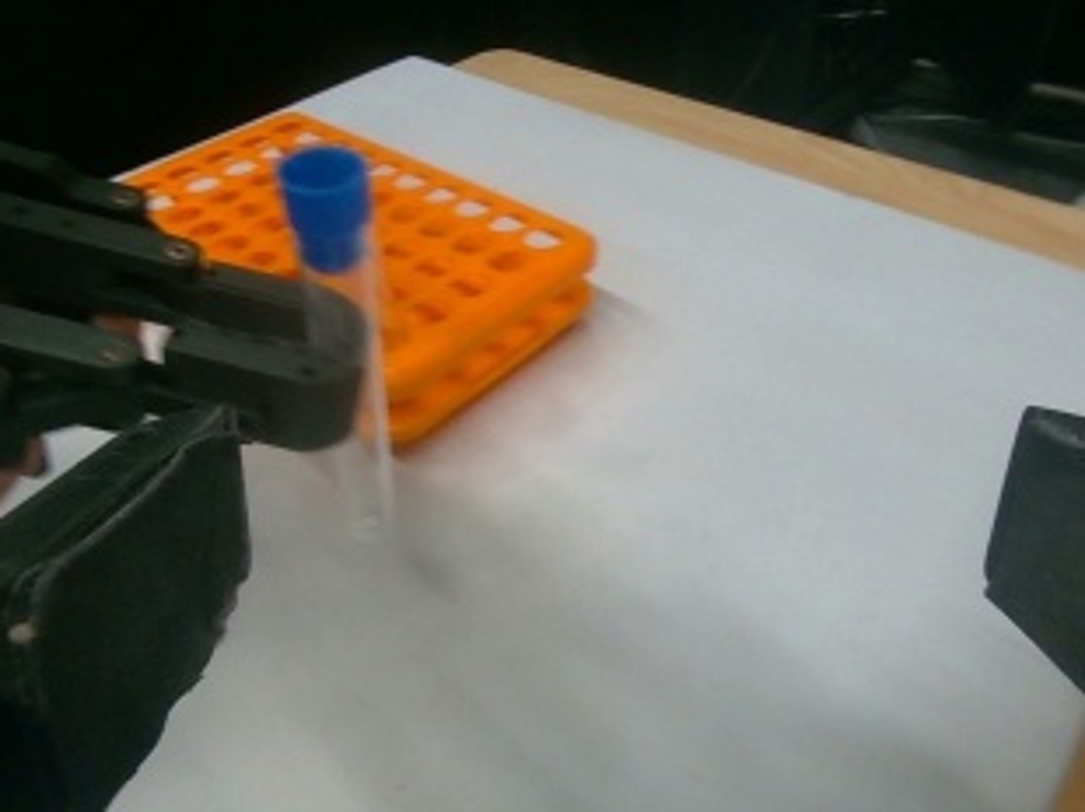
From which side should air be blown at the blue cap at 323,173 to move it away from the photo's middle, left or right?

right

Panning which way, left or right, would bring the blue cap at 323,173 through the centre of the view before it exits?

left

